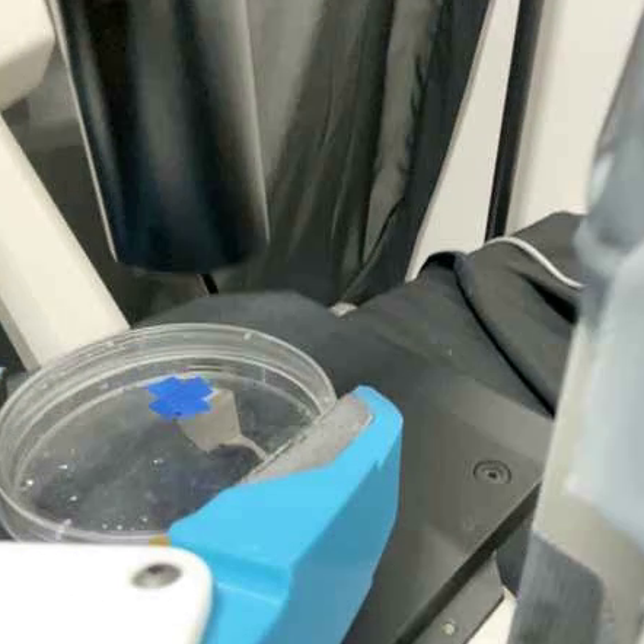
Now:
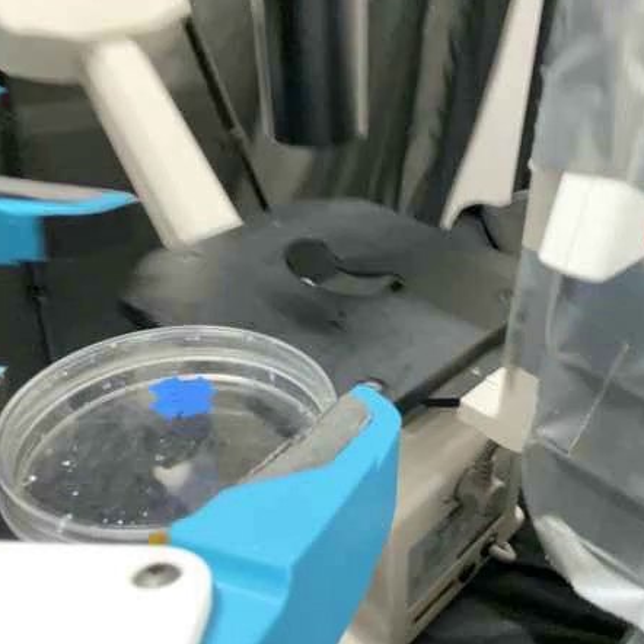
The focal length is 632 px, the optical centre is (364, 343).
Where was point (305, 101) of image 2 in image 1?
[163, 204]
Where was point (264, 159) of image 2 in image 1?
hidden
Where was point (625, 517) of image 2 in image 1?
out of view
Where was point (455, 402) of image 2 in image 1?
out of view
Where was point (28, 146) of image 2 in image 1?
out of view
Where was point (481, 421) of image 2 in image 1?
out of view
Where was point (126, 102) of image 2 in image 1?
out of view
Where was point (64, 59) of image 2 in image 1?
out of view
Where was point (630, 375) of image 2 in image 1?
out of view
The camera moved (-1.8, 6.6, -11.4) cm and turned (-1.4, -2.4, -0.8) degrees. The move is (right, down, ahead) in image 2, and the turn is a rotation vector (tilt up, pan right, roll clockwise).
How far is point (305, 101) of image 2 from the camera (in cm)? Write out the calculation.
Match in image 1: (163, 204)
Lens distortion: small
With the camera's turn undone = (163, 204) rotated by (1.4, 2.4, 0.8) degrees = (193, 187)
Shift in x = 193 - 305 = -112 px
Pixels from centre = 193 - 364 = -171 px
Depth = (focal length * move right - pixels from centre * move ahead) / shift = (632 * (-1.8) - (-171) * (-11.4)) / (-112) = (-1137.6 - 1949.4) / (-112) = -3087 / (-112) = 27.6 cm
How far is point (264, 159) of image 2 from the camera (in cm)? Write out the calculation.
Match in image 1: hidden, so can't triangulate
Estimated depth: about 110.3 cm
